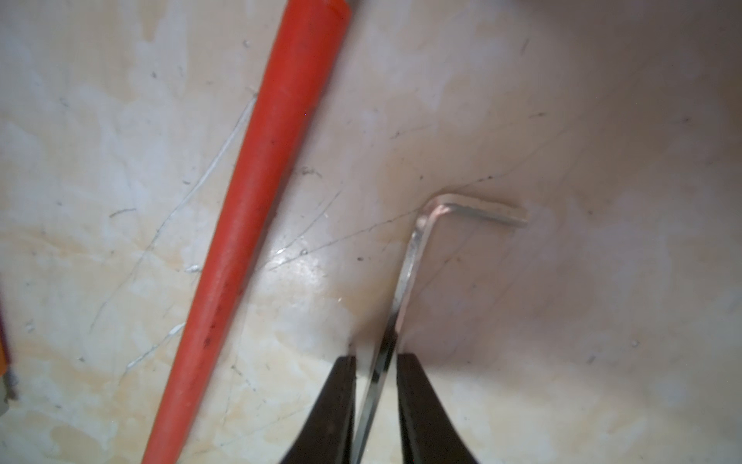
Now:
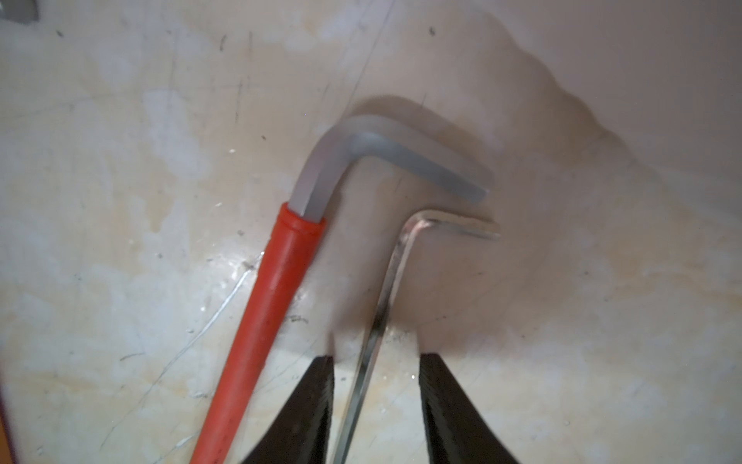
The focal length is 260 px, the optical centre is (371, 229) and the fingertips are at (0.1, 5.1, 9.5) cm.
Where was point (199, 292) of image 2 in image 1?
[197, 129]
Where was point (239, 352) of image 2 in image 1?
[236, 199]
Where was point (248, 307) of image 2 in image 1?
[250, 131]
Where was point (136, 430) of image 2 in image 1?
[127, 309]
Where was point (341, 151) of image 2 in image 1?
out of view
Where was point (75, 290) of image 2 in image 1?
[62, 121]
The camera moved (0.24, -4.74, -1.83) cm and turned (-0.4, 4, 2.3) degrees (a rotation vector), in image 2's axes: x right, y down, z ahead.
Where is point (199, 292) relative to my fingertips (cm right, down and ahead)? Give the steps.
In image 1: (197, 129)
Lens distortion: small
Corrected for the turn = (197, 129) rotated by (0.4, -4, -2.3) degrees = (165, 129)
Disparity in y = 129 - 292 = -163 px
Pixels from centre = 129 - 229 = -100 px
Depth = (focal length * move down - pixels from centre * move ahead) / disparity = (260 * (-4.74) - (-100) * (-1.83)) / (-163) = (-1232.4 - 183) / (-163) = -1415.4 / (-163) = 8.7 cm
Right of the camera = (x - centre x) * depth / focal length = (199 - 371) * 8.7 / 260 = -5.8 cm
Down from the camera = (y - centre y) * depth / focal length = (292 - 229) * 8.7 / 260 = 2.1 cm
Offset = (right, down, depth) - fingertips = (-5.8, 2.1, 8.7) - (0.1, 5.1, 9.5) = (-5.9, -3.0, -0.8) cm
Between the fingers? no
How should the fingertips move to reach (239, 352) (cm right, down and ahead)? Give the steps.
In image 1: (236, 199)
Lens distortion: small
Corrected for the turn = (236, 199) rotated by (0.4, -4, -2.3) degrees = (211, 202)
Disparity in y = 202 - 352 = -150 px
Pixels from centre = 202 - 229 = -27 px
Depth = (focal length * move down - pixels from centre * move ahead) / disparity = (260 * (-4.74) - (-27) * (-1.83)) / (-150) = (-1232.4 - 49.41) / (-150) = -1281.81 / (-150) = 8.5 cm
Right of the camera ≈ -4.3 cm
Down from the camera ≈ 3.8 cm
Offset = (right, down, depth) - fingertips = (-4.3, 3.8, 8.5) - (0.1, 5.1, 9.5) = (-4.4, -1.3, -1.0) cm
Between the fingers? maybe
